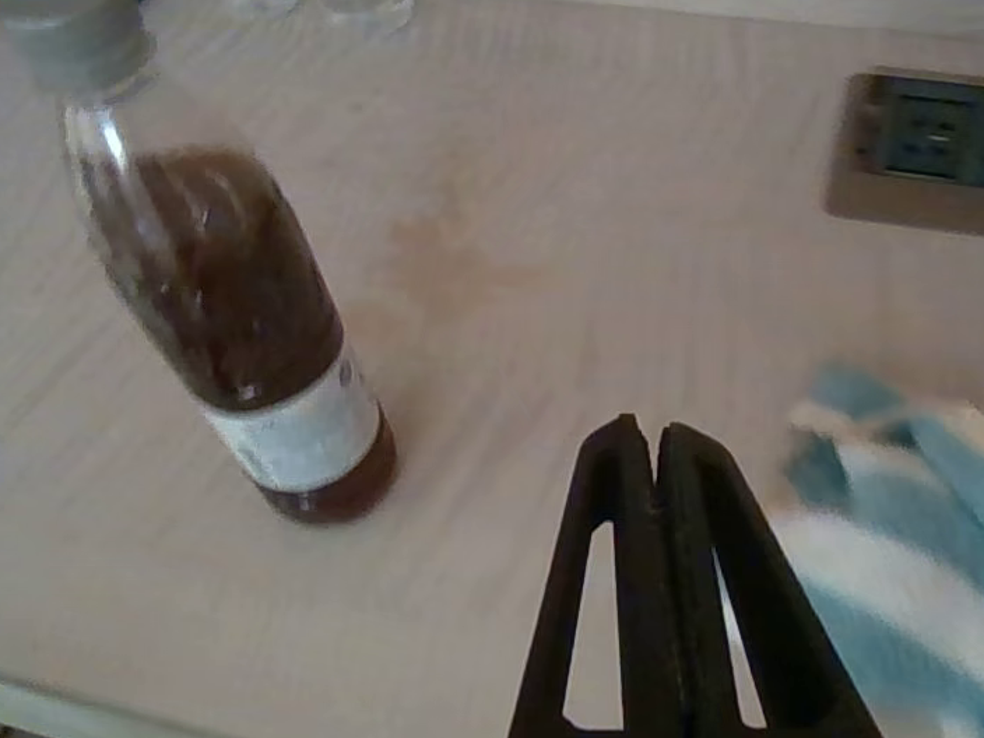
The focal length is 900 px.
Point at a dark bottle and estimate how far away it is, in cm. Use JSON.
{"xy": [197, 234], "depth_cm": 26.9}
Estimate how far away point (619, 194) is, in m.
0.50
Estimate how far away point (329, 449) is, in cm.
36.1
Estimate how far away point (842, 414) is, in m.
0.40
